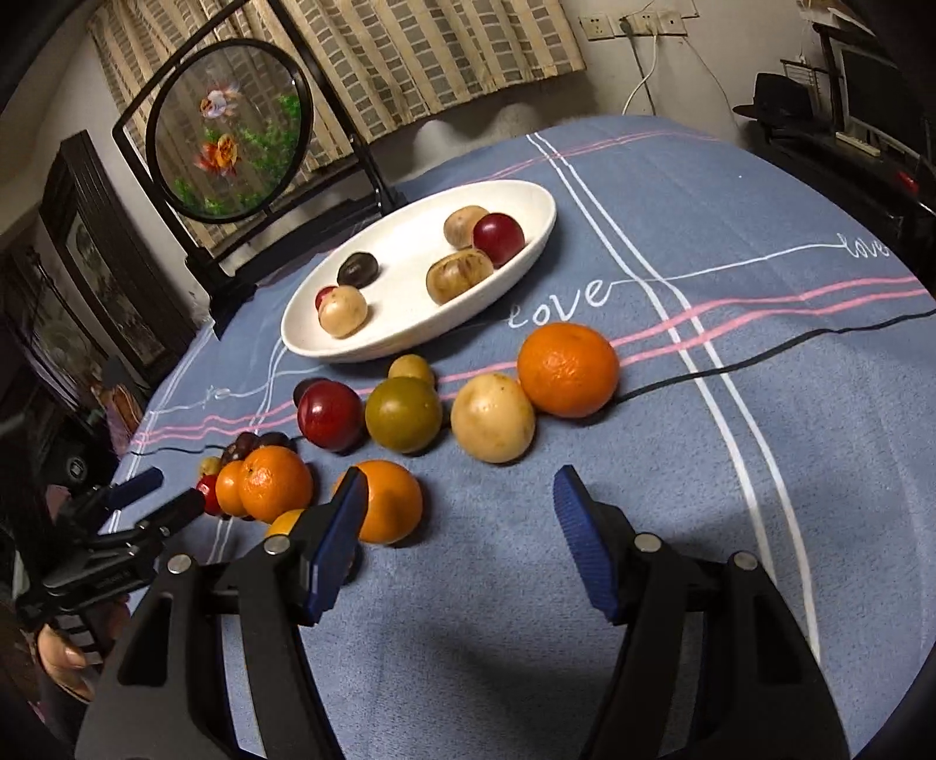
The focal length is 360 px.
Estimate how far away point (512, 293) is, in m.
0.232
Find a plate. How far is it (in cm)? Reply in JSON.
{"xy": [408, 241], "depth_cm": 35.8}
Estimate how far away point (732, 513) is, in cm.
9.5
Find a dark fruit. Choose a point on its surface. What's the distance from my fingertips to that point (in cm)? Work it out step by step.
Where the fingertips would meet: pixel (466, 480), depth ≈ 12.9 cm
Dark fruit: pixel (329, 415), depth ≈ 18.4 cm
Ahead = object depth − fingertip depth = 18.4 − 12.9 = 5.5 cm
Right of the fingertips ≈ -7.3 cm
Down from the fingertips ≈ -1.9 cm
Total distance = √(ahead² + right² + down²) = √(5.5² + (-7.3)² + (-1.9)²) = 9.3 cm
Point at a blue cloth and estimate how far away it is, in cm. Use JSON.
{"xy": [469, 645], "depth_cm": 10.6}
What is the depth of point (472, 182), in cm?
41.2
